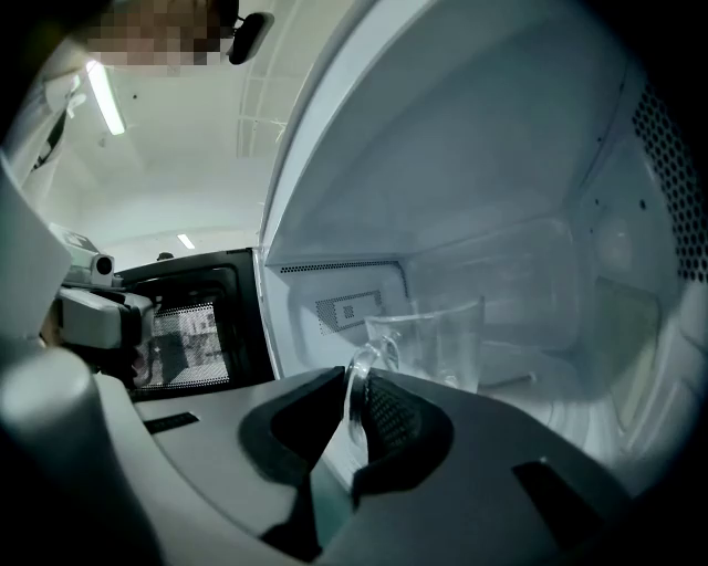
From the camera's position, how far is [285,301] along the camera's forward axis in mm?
208

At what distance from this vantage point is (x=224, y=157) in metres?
1.831

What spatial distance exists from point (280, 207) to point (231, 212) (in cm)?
300.9

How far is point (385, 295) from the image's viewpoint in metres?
0.314

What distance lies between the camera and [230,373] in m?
0.175

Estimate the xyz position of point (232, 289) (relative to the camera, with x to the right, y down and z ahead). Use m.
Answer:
(-0.155, 0.008, 0.186)

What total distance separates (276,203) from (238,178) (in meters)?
3.117

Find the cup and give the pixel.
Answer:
(437,338)

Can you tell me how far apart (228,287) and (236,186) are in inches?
118.19

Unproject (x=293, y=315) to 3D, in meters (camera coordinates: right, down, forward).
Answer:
(-0.081, 0.044, 0.214)

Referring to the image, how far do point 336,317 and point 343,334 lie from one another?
0.098 feet

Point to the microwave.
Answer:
[499, 166]

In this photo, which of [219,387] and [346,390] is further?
[219,387]

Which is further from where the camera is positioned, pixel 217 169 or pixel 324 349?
pixel 217 169

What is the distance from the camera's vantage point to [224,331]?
0.581 feet

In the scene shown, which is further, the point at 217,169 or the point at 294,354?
the point at 217,169

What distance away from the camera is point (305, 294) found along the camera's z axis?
22.5cm

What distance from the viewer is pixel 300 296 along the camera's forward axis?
0.724ft

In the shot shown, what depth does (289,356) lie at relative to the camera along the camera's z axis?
20.5 cm
